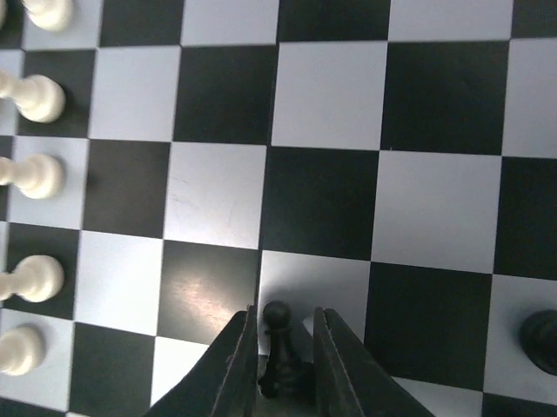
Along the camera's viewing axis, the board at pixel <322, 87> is 10.0 cm out.
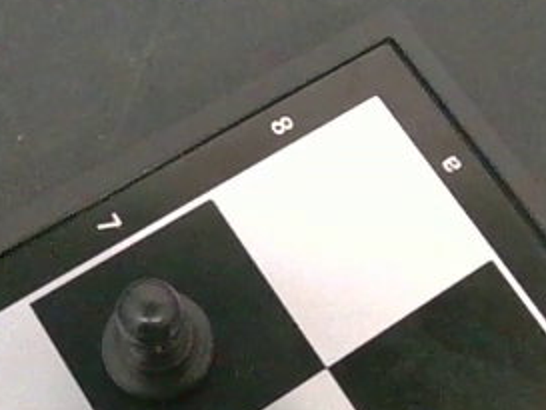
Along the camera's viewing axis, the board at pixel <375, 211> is 12.4 cm out.
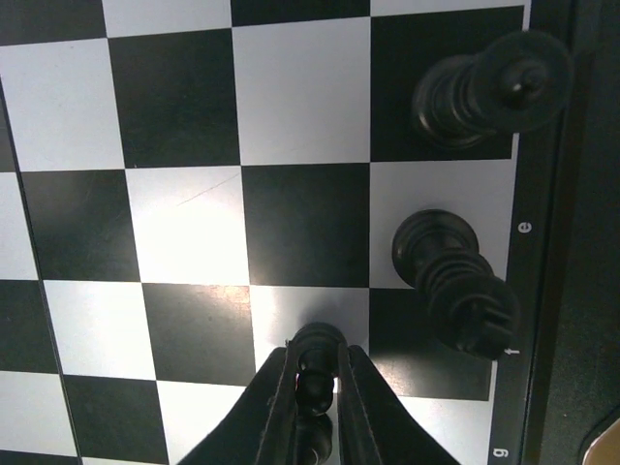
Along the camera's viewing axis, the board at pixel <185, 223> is 10.0 cm out.
